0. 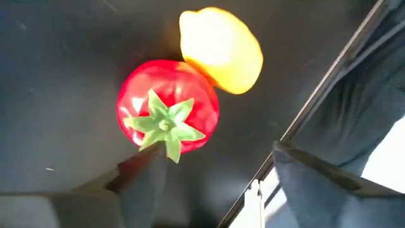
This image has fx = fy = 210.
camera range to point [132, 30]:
6.1 in.
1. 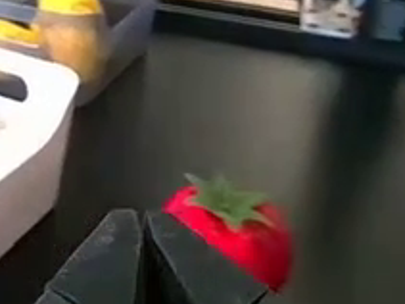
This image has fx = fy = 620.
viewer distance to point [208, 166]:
17.6 in.
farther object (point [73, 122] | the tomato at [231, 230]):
Point [73, 122].
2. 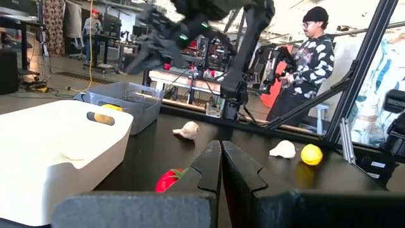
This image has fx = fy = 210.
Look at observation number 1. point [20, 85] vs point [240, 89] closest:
Point [20, 85].
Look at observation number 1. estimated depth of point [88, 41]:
18.7 in.
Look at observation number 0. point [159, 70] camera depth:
5.4 in.
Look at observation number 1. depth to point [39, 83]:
14.3 in.
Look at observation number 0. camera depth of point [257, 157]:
11.3 in.
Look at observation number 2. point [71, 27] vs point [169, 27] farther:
Point [71, 27].
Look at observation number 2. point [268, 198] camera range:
1.9 in.
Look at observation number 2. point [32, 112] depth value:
12.2 in.
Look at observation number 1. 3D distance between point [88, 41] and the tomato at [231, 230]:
9.5 in.
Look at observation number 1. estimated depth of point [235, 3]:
29.1 in.
